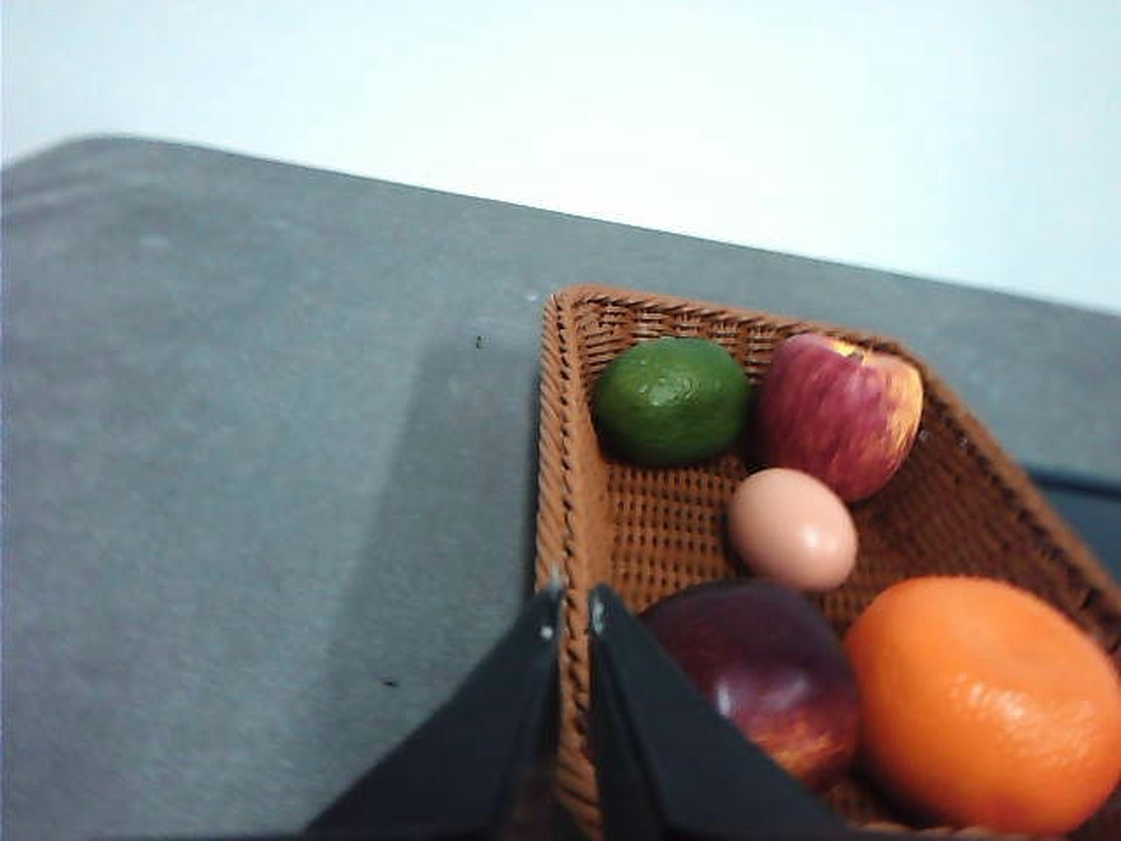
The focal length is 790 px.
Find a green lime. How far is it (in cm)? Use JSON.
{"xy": [671, 398], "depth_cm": 34.0}
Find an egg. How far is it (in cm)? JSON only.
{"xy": [792, 526], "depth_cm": 29.4}
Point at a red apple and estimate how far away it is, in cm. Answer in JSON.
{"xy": [838, 412], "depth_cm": 33.6}
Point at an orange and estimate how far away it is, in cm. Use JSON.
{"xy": [992, 699], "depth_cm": 20.8}
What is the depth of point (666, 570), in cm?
31.2
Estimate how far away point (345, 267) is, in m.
0.528
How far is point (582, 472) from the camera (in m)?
0.271
